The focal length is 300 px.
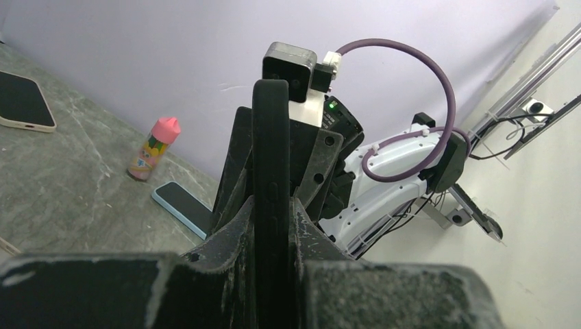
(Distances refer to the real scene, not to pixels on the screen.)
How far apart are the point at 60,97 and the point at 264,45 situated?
0.431 m

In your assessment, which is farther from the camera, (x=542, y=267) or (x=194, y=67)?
(x=542, y=267)

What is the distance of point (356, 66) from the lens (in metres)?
0.698

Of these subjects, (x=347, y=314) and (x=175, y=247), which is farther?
(x=175, y=247)

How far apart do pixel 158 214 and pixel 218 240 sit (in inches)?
18.67

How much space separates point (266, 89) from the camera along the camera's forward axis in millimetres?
91

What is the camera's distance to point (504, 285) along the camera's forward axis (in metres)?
1.260

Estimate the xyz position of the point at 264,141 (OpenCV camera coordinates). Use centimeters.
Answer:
(-0.8, -0.8, 9.0)

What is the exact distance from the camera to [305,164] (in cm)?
23.5

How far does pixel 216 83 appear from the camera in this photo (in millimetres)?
696

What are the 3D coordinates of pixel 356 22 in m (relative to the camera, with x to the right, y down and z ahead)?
(0.150, -0.322, 0.661)

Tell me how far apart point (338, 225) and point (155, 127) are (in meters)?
0.358

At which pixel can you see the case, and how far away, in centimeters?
(272, 151), 9.0 centimeters

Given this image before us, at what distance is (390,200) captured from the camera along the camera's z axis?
0.504m

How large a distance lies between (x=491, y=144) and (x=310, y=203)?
2.454 feet

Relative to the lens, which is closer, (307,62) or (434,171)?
(307,62)

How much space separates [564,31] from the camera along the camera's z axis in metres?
0.736

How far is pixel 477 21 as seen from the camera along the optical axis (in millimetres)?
691
